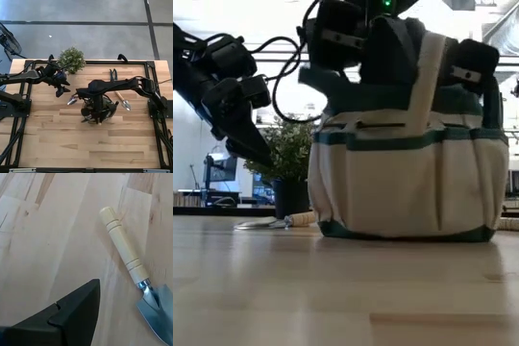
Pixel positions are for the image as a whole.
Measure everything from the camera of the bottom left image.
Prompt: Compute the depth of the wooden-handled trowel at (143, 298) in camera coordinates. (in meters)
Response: 0.196 m

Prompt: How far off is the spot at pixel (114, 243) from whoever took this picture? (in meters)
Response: 0.214 m

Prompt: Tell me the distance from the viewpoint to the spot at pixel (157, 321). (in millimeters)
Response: 187 mm

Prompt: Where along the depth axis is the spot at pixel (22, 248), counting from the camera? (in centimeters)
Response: 22.1 cm

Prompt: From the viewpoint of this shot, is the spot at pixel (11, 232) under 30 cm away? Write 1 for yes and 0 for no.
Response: 1

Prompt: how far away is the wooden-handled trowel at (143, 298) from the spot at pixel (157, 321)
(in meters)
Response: 0.028 m

